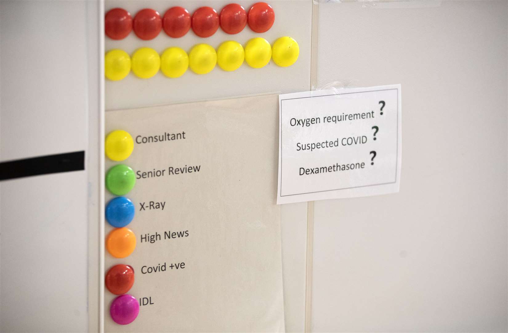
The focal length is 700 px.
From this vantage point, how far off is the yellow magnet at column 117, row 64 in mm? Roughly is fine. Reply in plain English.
Along the camera's viewing axis, the yellow magnet at column 117, row 64 is 430 millimetres out.
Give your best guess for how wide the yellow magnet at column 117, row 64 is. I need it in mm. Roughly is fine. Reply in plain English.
In reality, the yellow magnet at column 117, row 64 is 19 millimetres wide.
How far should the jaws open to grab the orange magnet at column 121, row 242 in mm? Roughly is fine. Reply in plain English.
Side to side, the width of the orange magnet at column 121, row 242 is about 20 millimetres.
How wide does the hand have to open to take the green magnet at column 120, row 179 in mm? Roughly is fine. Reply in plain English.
For the green magnet at column 120, row 179, the width is 20 millimetres.
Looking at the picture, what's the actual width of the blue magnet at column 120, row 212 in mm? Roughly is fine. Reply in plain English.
To grasp the blue magnet at column 120, row 212, the gripper must open about 19 millimetres.
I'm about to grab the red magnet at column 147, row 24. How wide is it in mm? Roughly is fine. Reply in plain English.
The span of the red magnet at column 147, row 24 from edge to edge is 20 millimetres.
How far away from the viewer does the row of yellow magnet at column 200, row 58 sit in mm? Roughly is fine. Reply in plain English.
The row of yellow magnet at column 200, row 58 is at a depth of 447 millimetres.
